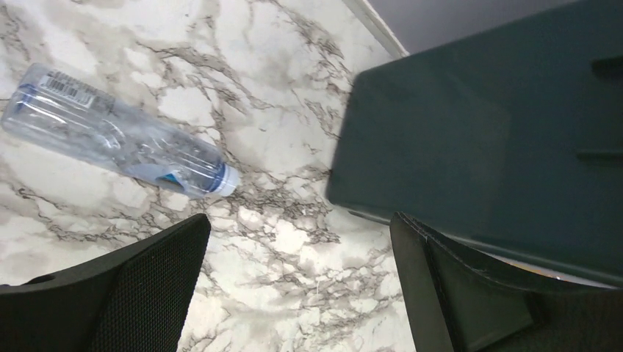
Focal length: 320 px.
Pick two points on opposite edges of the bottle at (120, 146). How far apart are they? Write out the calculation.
Actual span ≈ 6.1 cm
Edges: (110, 169), (138, 109)
Span in pixels = √((138 - 110)² + (169 - 109)²) = 66 px
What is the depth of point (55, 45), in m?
0.257
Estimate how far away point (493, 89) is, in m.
0.307
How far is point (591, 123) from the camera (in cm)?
23.3
